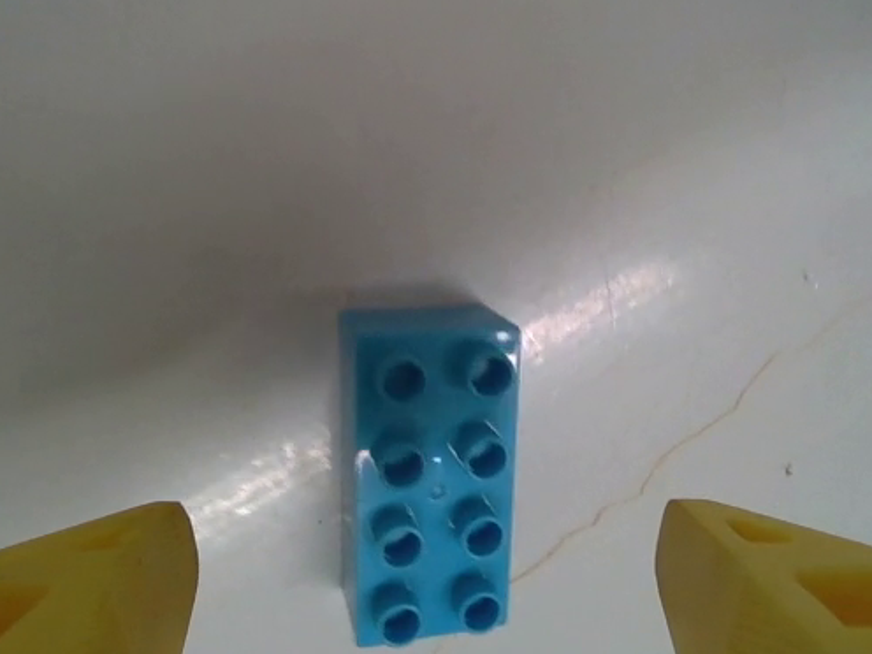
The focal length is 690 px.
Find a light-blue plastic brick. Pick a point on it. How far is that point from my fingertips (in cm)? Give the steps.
Where the fingertips would meet: at (425, 537), depth ≈ 9.4 cm
Light-blue plastic brick: at (431, 373), depth ≈ 12.6 cm
Forward = object depth − fingertip depth = 12.6 − 9.4 = 3.2 cm
Right of the fingertips ≈ 0.2 cm
Down from the fingertips ≈ -1.8 cm
Straight-line distance = √(forward² + right² + down²) = √(3.2² + 0.2² + (-1.8)²) = 3.7 cm
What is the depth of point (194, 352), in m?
0.134
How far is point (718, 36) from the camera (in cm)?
15.0
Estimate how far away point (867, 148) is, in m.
0.165
